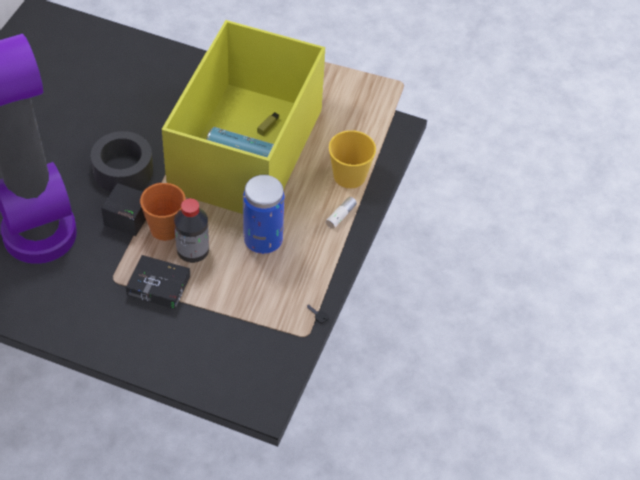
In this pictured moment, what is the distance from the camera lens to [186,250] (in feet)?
7.089

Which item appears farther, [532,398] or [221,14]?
[221,14]

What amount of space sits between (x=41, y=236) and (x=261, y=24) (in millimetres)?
1557

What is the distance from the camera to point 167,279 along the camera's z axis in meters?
2.132

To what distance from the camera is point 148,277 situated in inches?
83.95

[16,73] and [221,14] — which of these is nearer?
[16,73]

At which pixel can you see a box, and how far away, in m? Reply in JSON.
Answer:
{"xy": [124, 210], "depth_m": 2.188}

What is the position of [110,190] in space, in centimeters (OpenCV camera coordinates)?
(-38.7, -9.2, 227.8)

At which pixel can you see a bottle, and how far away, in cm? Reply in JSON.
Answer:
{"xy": [191, 232], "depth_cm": 211.8}

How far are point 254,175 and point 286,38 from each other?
0.993 feet

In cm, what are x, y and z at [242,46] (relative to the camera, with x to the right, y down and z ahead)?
(-14.8, -37.0, 235.7)

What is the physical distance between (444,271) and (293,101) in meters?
0.797

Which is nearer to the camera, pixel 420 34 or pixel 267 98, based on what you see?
pixel 267 98

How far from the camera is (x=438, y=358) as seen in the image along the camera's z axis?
289.1 cm

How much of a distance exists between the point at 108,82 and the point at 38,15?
0.248 metres

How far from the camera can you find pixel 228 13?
3.573 m

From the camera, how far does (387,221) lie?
3133 millimetres

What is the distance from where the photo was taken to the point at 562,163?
10.755 feet

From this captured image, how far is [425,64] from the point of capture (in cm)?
348.1
